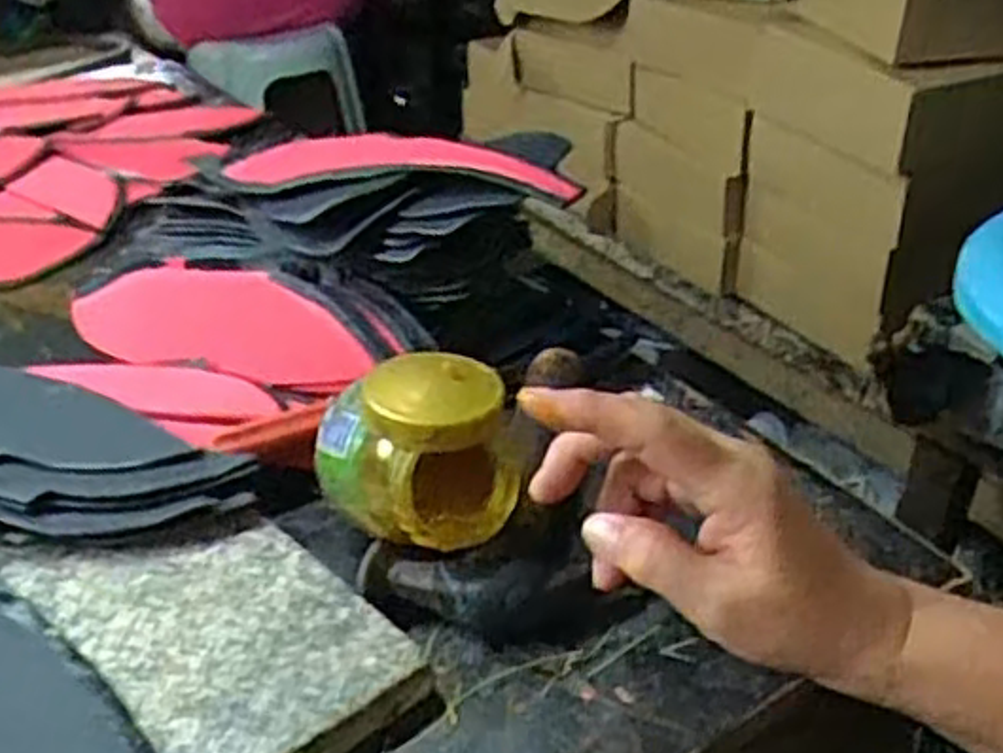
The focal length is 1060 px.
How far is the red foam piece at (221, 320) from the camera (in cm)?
58.9
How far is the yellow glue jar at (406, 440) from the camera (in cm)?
42.6
